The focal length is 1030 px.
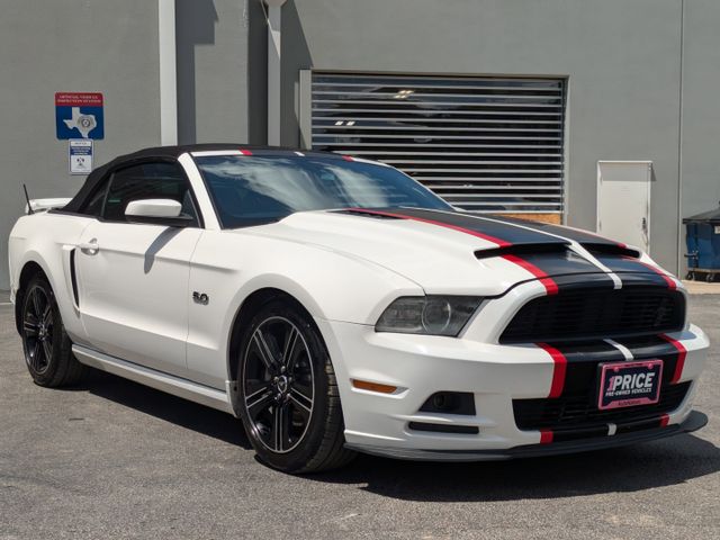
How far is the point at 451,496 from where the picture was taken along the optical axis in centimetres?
401

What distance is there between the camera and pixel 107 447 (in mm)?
4855

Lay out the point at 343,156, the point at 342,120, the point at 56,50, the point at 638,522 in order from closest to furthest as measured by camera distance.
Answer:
the point at 638,522 < the point at 343,156 < the point at 56,50 < the point at 342,120

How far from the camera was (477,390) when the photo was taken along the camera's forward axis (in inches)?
150

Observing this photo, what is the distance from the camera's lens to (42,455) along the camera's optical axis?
4.69 metres

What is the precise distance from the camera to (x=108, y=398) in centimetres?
606

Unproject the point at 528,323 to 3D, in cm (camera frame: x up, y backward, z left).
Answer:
(-20, -391, -64)

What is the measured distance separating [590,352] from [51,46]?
10221 millimetres

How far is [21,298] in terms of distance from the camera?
21.7 ft

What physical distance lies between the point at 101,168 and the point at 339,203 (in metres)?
1.89

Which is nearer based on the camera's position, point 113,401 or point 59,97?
point 113,401

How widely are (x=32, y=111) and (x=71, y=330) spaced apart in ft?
24.1

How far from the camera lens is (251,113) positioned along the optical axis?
13.1m

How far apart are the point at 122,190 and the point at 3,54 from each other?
24.6 ft

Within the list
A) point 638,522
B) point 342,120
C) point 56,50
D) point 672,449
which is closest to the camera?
point 638,522

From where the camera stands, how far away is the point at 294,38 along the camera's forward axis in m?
14.5

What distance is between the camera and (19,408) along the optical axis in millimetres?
5723

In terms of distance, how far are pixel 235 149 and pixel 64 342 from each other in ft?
5.38

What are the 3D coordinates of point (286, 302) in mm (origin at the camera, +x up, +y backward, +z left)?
(-132, -4250, 304)

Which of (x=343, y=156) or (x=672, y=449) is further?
(x=343, y=156)

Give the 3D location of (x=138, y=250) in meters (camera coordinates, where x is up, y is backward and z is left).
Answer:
(0.10, -5.23, 1.12)

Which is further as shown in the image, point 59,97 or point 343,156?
point 59,97

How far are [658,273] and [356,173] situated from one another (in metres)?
1.90
